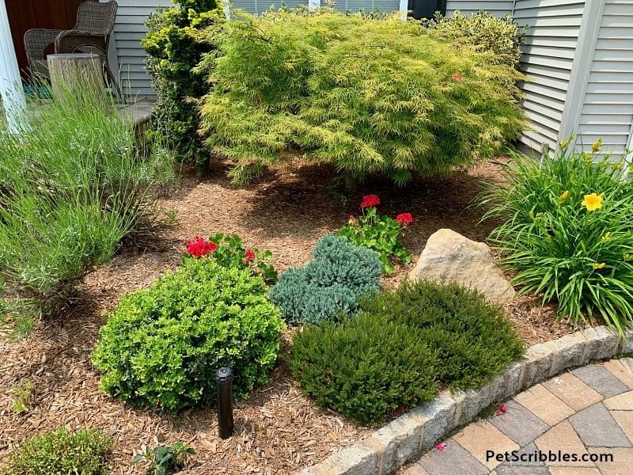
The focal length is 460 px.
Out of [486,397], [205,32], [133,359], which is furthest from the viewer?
[205,32]

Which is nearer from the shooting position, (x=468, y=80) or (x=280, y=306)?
(x=280, y=306)

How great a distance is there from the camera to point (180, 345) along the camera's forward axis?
1952 millimetres

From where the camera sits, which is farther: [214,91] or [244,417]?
[214,91]

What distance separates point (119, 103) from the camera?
5949mm

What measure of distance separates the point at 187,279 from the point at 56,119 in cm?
144

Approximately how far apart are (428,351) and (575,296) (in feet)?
3.81

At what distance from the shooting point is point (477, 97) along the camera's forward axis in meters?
3.57

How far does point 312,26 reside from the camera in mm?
3764

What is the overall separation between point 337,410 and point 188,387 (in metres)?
0.66

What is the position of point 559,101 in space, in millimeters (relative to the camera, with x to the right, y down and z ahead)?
(2620, -1461, 4949)

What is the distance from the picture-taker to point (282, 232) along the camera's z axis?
3.63 meters

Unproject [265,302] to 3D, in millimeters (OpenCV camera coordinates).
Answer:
(-255, 322, 2293)

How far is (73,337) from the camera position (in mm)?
2381

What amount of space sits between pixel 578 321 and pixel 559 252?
1.39 feet

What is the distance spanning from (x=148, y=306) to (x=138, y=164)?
4.43ft

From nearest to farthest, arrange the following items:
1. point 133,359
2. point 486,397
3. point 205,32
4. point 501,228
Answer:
1. point 133,359
2. point 486,397
3. point 501,228
4. point 205,32

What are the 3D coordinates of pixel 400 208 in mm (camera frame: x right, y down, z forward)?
(754, -258, 4113)

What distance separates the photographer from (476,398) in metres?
2.21

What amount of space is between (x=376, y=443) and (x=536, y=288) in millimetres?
1582

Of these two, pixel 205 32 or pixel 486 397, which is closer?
pixel 486 397

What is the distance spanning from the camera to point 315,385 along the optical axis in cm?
206

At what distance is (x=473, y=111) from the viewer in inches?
146
